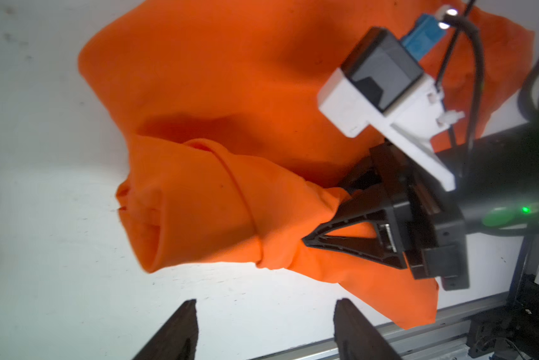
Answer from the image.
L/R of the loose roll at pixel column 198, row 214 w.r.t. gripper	Left
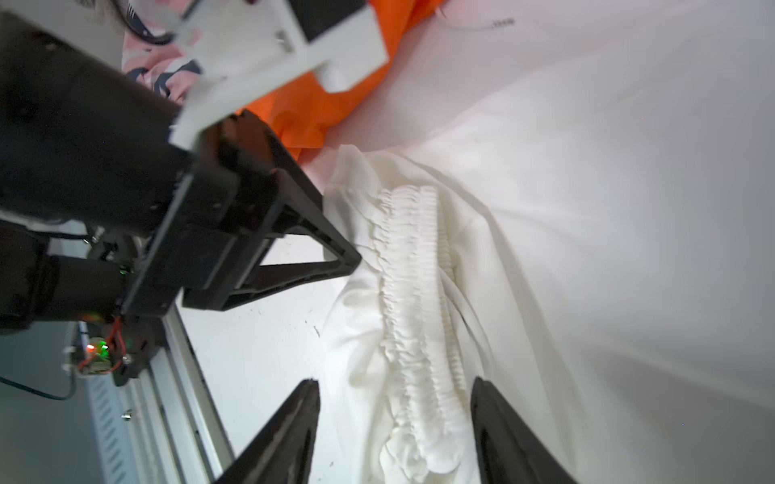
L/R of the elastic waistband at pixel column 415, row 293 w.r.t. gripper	Right
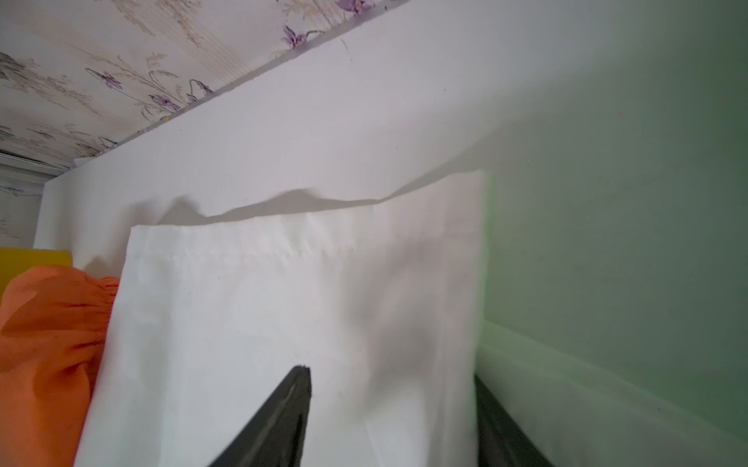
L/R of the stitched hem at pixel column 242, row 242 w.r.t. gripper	Left
